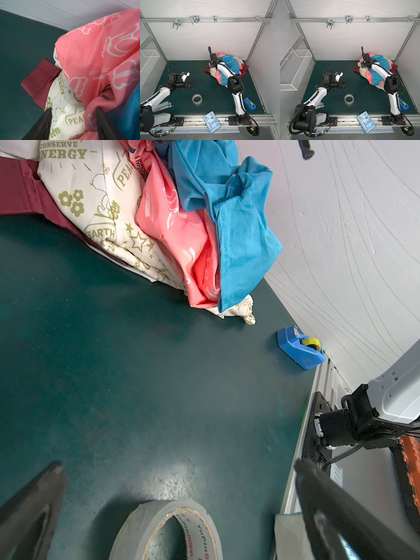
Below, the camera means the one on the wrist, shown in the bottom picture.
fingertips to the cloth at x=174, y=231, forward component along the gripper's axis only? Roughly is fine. It's 11 inches.
